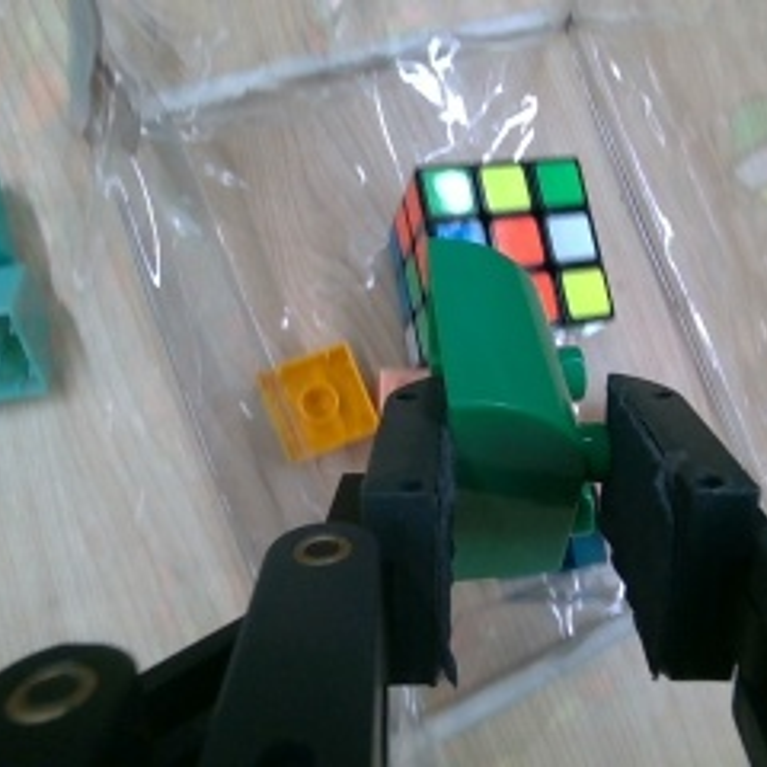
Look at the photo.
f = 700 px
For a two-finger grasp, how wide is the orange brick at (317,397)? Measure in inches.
About 1.3 inches.
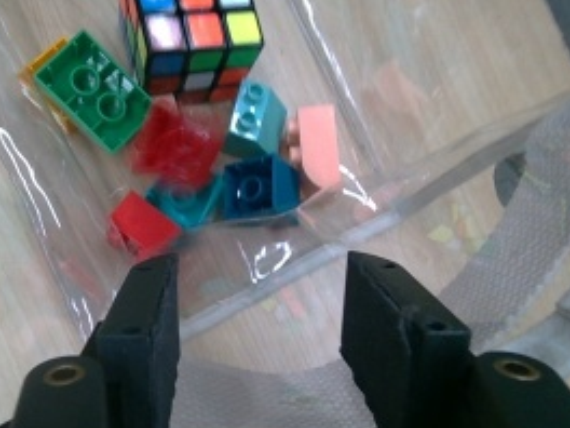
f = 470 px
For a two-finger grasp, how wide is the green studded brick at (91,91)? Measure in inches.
About 1.3 inches.
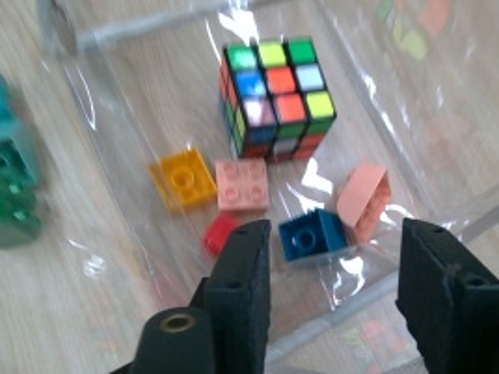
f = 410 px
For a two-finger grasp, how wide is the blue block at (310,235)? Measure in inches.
About 1.0 inches.
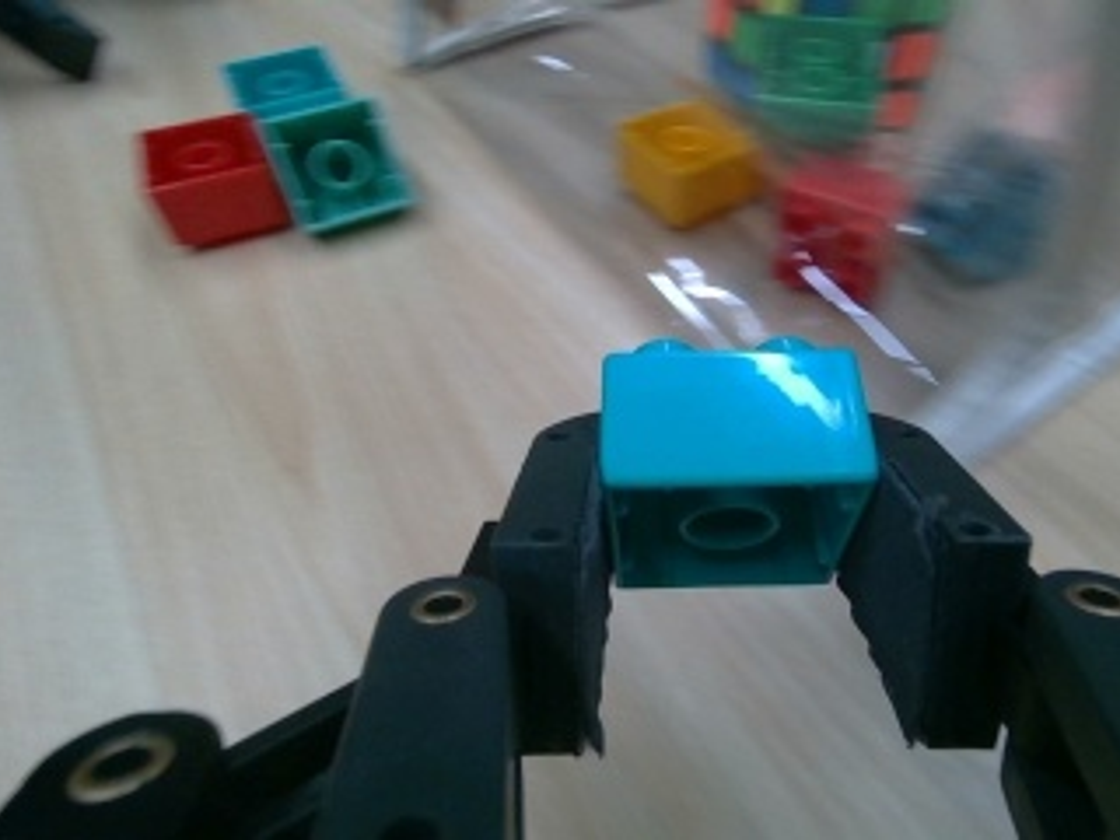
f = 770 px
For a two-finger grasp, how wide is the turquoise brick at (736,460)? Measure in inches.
About 1.1 inches.
